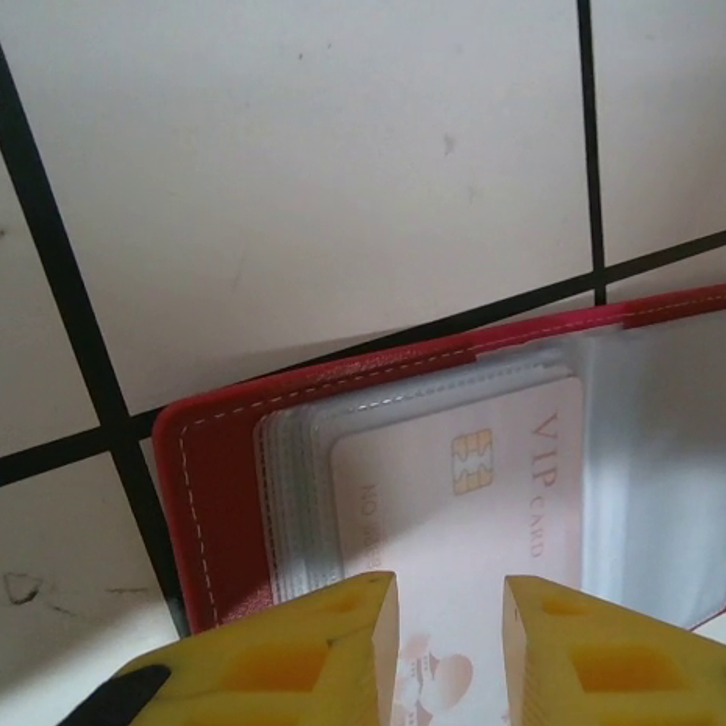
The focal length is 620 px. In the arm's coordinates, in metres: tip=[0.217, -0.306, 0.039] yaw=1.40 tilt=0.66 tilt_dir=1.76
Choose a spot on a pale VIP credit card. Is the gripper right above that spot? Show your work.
Pale VIP credit card: at (470, 508)
Where the gripper would land: (390, 553)
Error right in the image ≈ 0.017 m
Error up in the image ≈ 0.004 m
Image right, in the arm's axes = (cos(yaw), sin(yaw)) = (cos(1.40), sin(1.40)) = (0.170, 0.985)
Image up, in the arm's axes = (-sin(yaw), cos(yaw)) = (-0.985, 0.170)
Move = error right × image right + error up × image up = 0.017 × (0.170, 0.985) + 0.004 × (-0.985, 0.170) = (-0.001, 0.017) m
Target = tip + move = (0.217, -0.306) + (-0.001, 0.017) = (0.216, -0.289) m
Length of the move = √((-0.001)² + 0.017²) = 0.017 m
Lined up (within 0.02 m)? 0.017 < 0.02, so yes
